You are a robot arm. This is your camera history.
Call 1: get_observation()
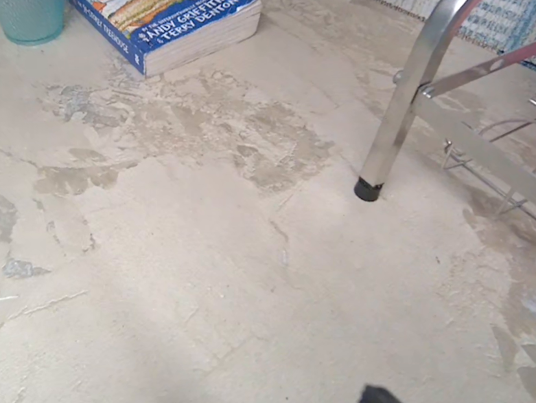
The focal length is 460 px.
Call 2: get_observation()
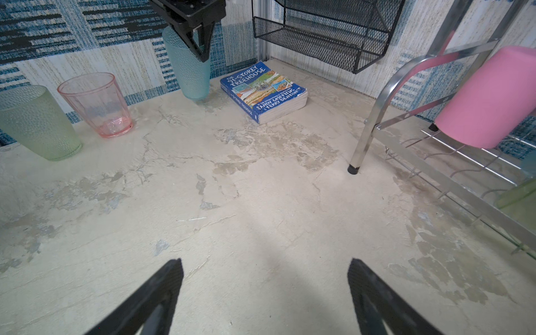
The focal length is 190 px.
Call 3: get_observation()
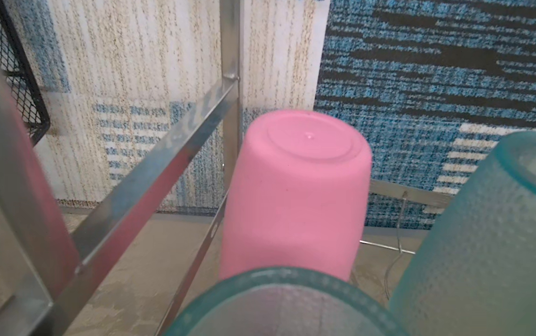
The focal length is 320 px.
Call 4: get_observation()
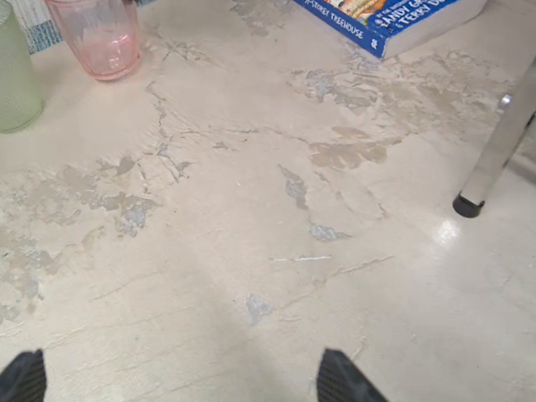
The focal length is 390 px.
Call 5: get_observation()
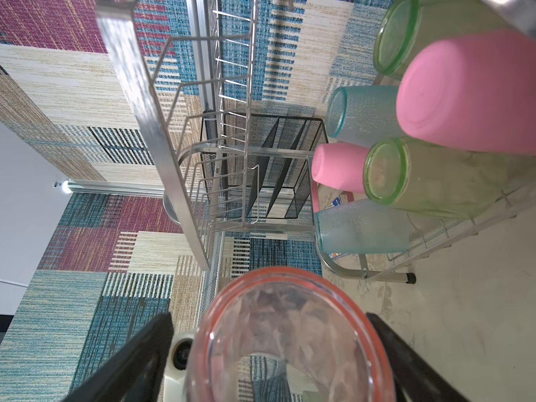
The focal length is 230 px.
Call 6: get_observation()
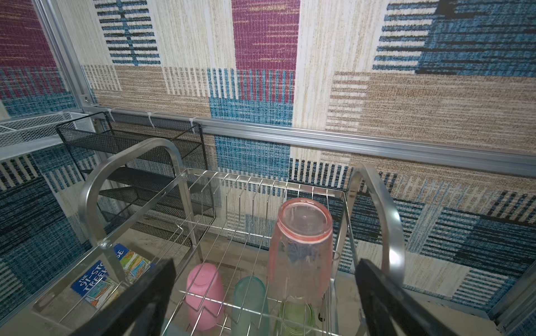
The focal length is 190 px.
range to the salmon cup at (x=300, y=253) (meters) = 0.198
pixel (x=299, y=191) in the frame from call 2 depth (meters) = 0.282
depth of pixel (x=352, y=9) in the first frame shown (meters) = 0.520
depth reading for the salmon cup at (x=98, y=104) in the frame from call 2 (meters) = 0.322
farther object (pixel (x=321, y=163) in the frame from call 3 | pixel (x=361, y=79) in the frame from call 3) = pixel (x=361, y=79) in the frame from call 3
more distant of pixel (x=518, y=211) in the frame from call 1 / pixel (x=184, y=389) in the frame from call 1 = pixel (x=518, y=211) in the frame from call 1
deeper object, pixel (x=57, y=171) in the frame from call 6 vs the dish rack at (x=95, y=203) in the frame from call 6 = pixel (x=57, y=171) in the frame from call 6
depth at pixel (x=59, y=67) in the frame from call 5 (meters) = 0.473
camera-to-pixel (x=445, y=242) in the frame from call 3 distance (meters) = 0.149
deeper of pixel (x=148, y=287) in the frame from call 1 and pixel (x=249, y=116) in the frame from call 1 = pixel (x=249, y=116) in the frame from call 1
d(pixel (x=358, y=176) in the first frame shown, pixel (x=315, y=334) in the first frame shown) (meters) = 0.125
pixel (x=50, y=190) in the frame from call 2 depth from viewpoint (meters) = 0.286
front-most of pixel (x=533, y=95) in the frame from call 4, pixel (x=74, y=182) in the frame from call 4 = pixel (x=533, y=95) in the frame from call 4
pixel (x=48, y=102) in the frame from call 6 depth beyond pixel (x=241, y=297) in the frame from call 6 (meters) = 0.180
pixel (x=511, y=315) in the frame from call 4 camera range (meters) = 0.271
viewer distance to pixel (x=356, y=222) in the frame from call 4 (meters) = 0.300
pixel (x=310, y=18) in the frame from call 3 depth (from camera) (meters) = 0.253
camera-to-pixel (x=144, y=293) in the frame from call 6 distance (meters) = 0.073
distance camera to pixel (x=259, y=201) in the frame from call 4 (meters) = 0.304
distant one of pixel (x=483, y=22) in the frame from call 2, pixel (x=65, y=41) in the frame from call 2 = pixel (x=65, y=41) in the frame from call 2
